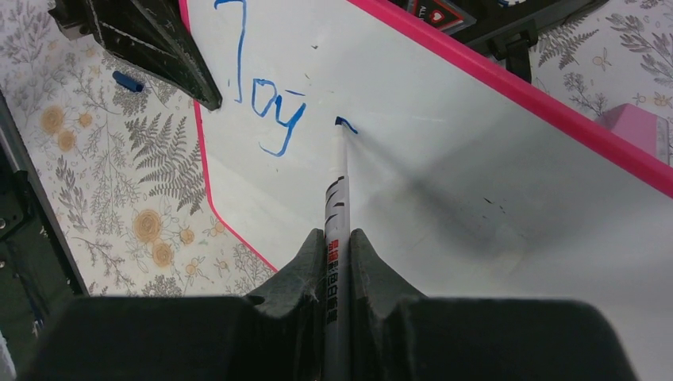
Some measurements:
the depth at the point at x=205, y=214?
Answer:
15.6 in
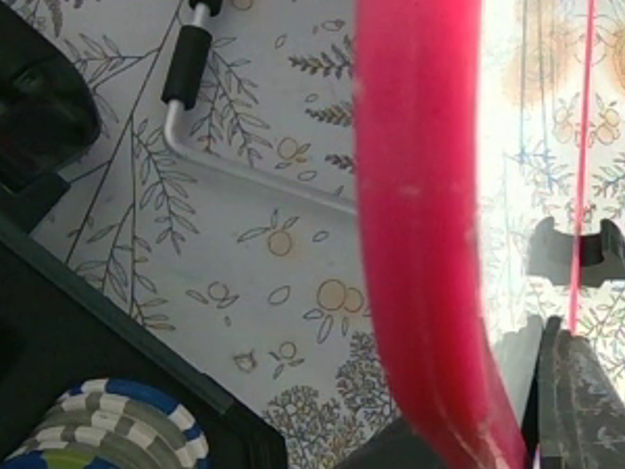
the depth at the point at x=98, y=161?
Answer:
11.5 in
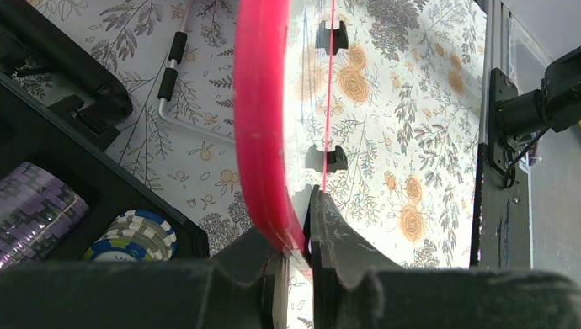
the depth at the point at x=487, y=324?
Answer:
1.2 in
